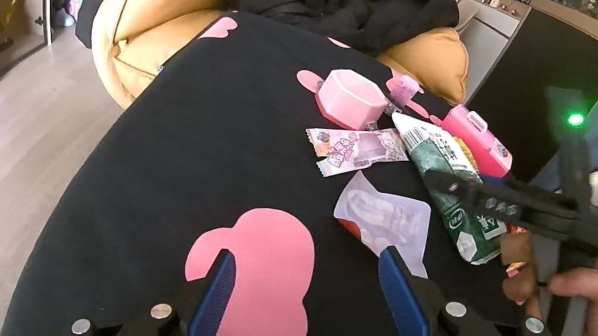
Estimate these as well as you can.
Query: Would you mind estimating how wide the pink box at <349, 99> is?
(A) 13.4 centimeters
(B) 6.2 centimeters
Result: (B)
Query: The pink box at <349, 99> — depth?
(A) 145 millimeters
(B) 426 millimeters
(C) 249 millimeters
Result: (C)
